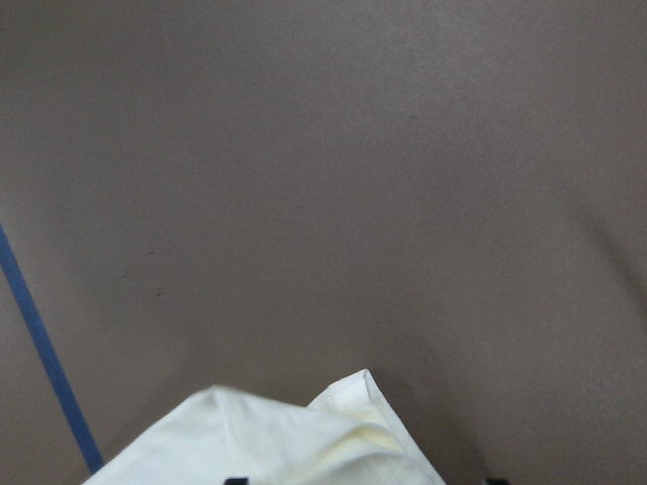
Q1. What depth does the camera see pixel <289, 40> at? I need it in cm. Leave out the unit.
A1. 22.4

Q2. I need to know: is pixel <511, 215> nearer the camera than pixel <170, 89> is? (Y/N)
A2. Y

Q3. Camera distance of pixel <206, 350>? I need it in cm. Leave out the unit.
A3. 22.8

